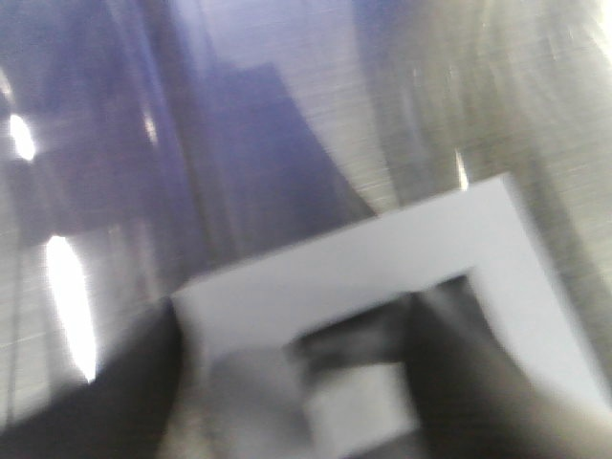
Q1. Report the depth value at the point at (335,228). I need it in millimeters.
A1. 181 millimeters

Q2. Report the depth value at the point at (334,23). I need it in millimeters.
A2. 197 millimeters

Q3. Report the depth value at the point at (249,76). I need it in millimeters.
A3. 214 millimeters

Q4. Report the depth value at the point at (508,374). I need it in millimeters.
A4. 80 millimeters

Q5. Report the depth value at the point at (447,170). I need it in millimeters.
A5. 214 millimeters

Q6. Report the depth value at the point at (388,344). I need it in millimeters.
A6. 118 millimeters

